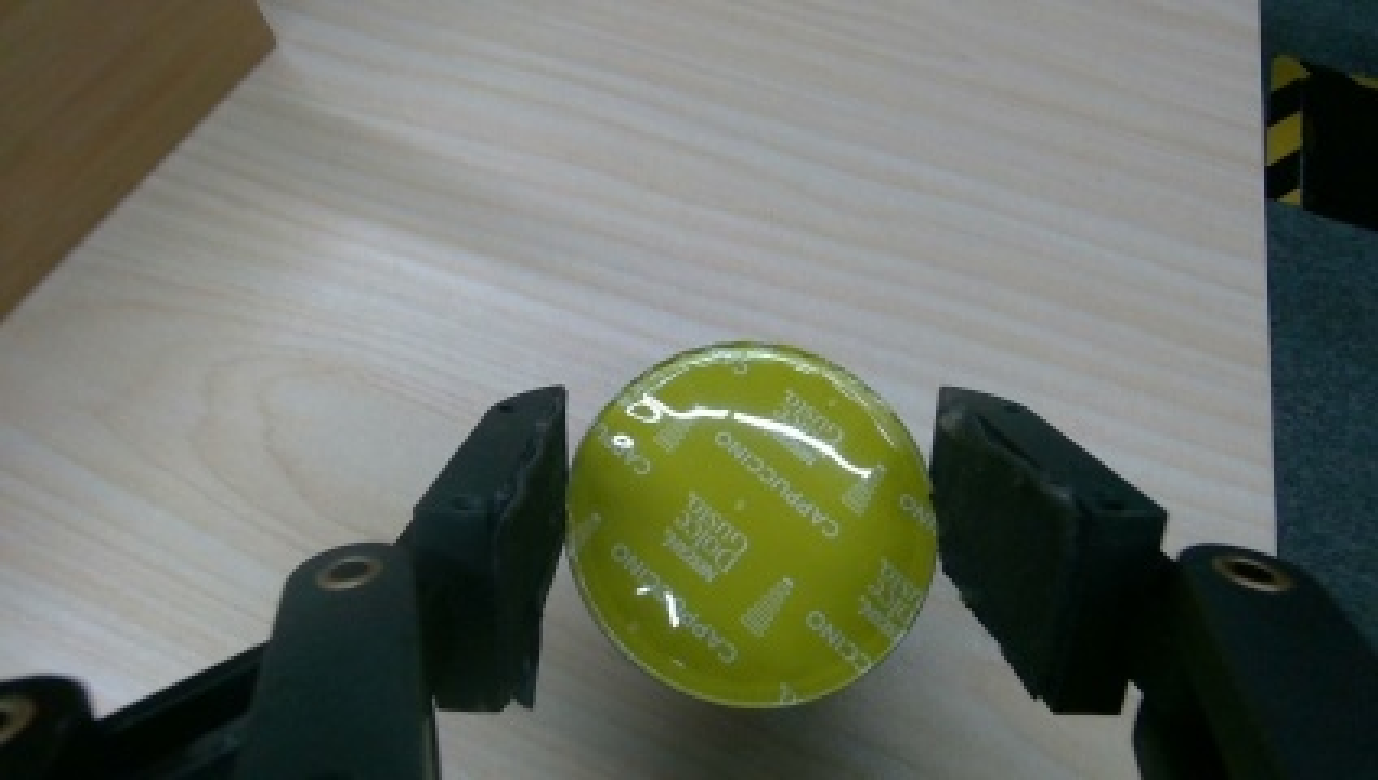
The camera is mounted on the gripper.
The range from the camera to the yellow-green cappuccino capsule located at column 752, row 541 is 8.5 centimeters.
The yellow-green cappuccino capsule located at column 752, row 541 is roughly 4.5 centimeters across.
